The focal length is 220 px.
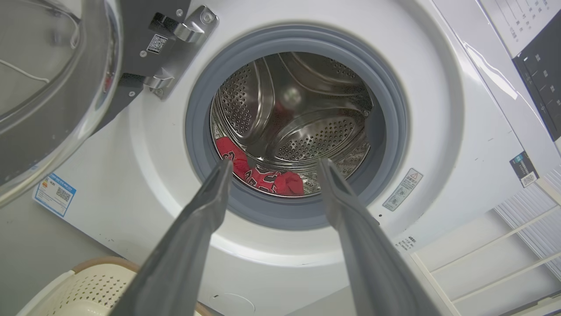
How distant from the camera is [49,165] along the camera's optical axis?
0.146m

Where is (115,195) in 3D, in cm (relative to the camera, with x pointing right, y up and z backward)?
(-30.0, -8.0, -39.1)

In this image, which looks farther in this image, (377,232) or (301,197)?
(301,197)

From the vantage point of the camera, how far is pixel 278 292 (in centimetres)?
48.2

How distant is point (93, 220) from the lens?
0.428m

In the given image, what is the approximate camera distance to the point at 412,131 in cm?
31.6

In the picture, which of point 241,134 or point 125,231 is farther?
point 241,134

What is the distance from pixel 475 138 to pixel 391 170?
0.392 feet

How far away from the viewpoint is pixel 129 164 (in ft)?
1.171

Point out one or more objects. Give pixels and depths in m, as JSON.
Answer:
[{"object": "clothes", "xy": [267, 180], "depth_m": 0.521}]

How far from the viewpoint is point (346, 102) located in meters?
0.685

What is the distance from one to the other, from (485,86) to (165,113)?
44.8 centimetres

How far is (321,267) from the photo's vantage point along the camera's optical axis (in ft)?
1.403

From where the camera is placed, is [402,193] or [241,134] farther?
[241,134]

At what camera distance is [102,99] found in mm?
139

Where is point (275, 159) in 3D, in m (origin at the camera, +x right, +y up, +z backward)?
(-0.015, -0.028, -0.805)

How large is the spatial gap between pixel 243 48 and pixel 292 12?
0.248ft

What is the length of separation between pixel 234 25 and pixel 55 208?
0.510 m
